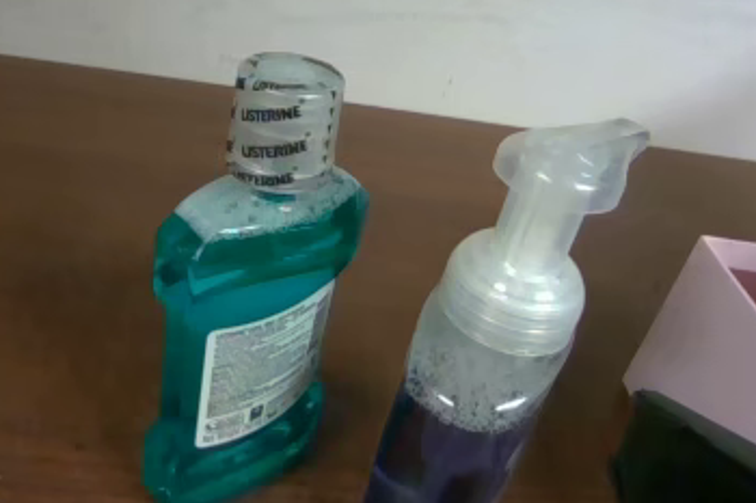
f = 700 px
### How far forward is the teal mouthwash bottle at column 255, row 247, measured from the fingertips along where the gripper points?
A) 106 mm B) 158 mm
A)

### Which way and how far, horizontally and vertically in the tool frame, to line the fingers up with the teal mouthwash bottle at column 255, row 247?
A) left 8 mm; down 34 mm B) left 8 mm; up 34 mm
A)

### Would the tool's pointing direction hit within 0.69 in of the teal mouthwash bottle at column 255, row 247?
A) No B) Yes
A)

